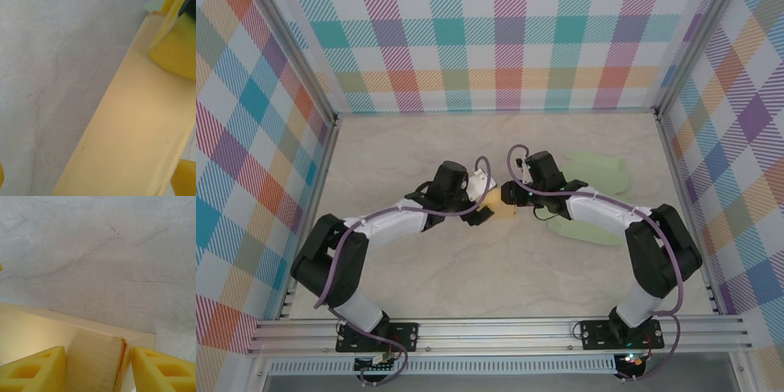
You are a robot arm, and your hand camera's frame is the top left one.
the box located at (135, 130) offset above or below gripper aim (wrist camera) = 2.5 centimeters up
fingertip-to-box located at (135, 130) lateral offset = 2.4 centimeters to the right
